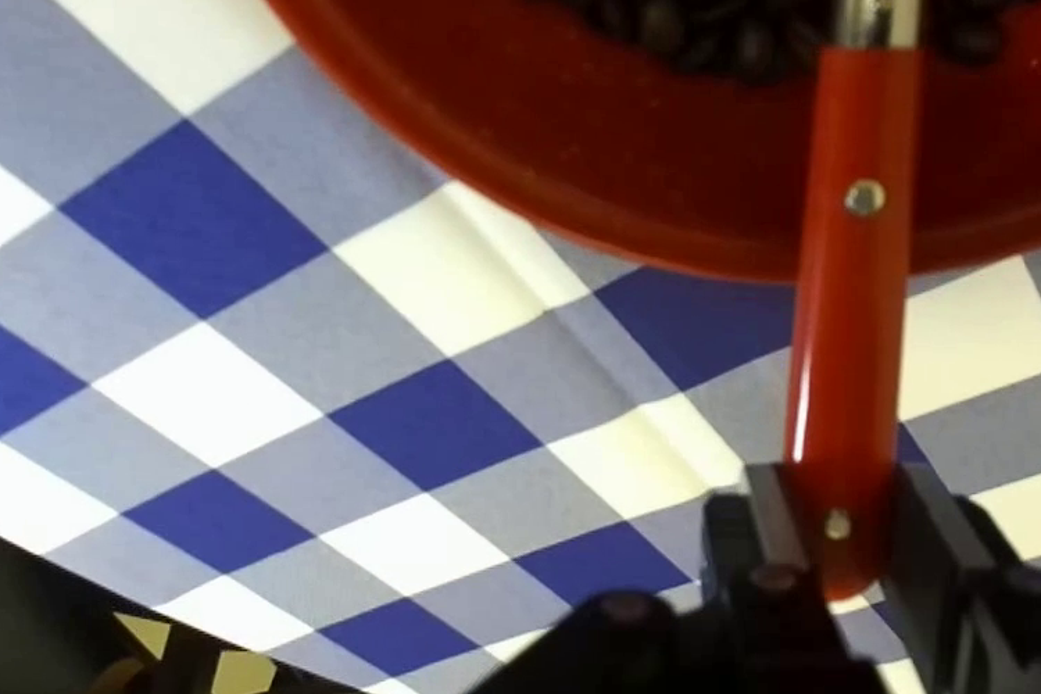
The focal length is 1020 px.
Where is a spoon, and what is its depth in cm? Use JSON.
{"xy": [852, 294], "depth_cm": 15.0}
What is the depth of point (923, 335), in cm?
25.4
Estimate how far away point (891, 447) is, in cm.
15.9
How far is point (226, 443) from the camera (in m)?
0.29
